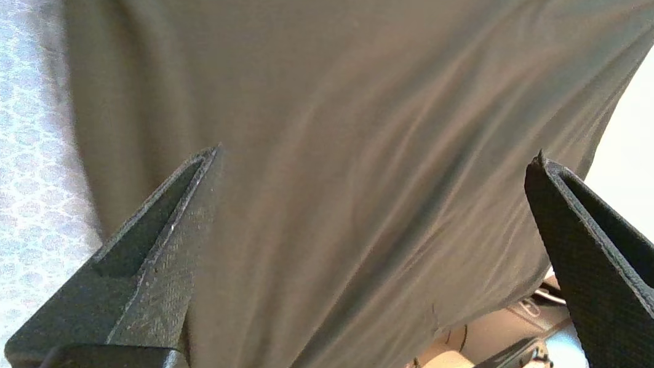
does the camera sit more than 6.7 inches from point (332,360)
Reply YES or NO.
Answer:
YES
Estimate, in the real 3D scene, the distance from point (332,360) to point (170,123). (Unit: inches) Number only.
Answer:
8.5
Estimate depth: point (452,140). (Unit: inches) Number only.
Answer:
11.3
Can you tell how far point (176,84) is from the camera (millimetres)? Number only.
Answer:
167
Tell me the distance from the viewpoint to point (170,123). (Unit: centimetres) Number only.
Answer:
17.0
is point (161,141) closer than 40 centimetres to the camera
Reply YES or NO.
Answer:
YES
